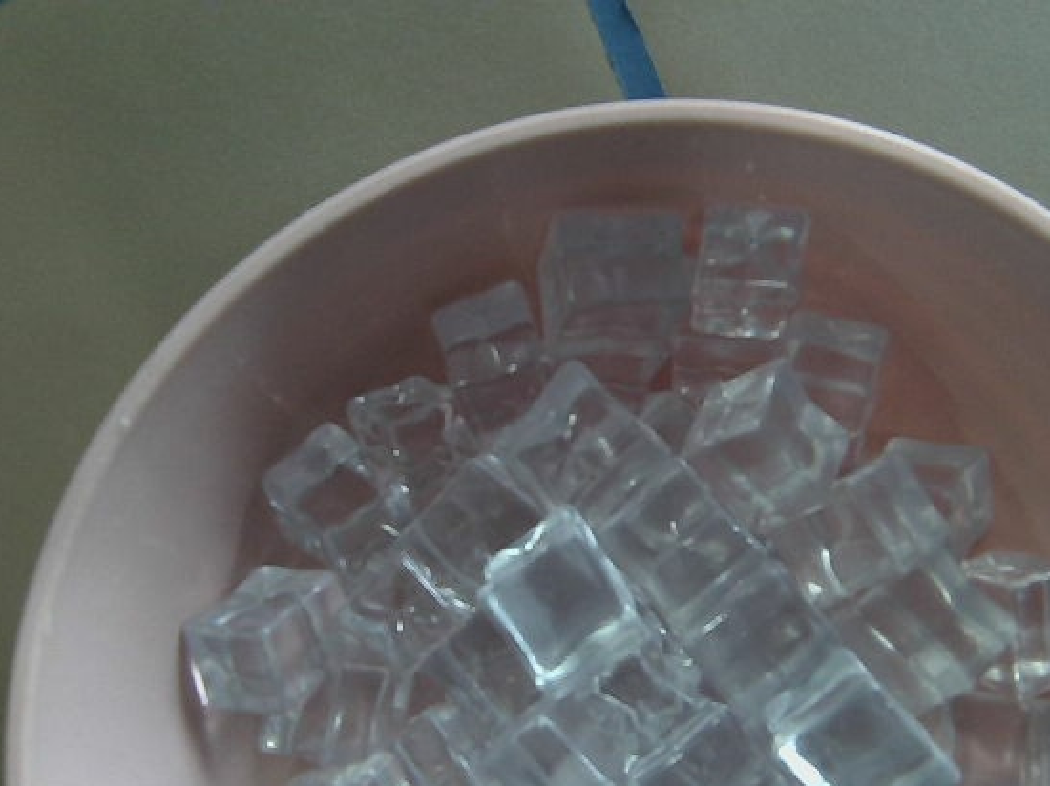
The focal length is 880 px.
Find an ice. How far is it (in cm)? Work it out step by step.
Position in the image: (751, 252)
Edge pixels: (739, 334), (758, 209)
Size in the image = √((758 - 739)² + (334 - 209)²) = 126 px
Physical size ≈ 2.3 cm
Depth = focal length × physical size / size in the image = 880 × 2.3 / 126 = 16.1 cm
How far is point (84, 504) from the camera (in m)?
0.129
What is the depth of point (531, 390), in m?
0.175
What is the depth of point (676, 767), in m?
0.169
